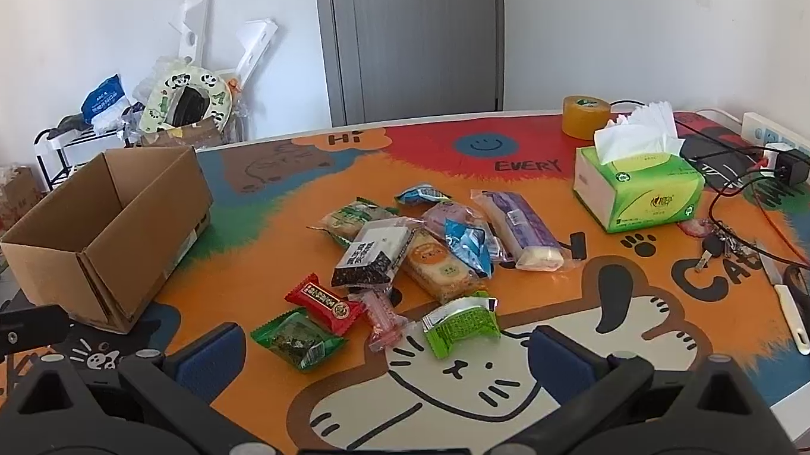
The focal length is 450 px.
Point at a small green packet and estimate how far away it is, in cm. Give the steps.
Position in the image: (293, 334)
Edge pixels: (282, 358), (310, 319)
Size in pixels = sqrt((310 - 282)^2 + (358 - 319)^2) = 48 px
True size ≈ 3.5 cm
Depth = focal length * true size / size in pixels = 450 * 3.5 / 48 = 32.8 cm
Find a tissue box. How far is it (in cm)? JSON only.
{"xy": [643, 190], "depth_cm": 39.6}
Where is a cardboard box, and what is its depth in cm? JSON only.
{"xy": [98, 246], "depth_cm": 31.4}
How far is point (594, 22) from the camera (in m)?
1.148
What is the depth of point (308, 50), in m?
1.924
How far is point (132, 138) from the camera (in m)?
1.787
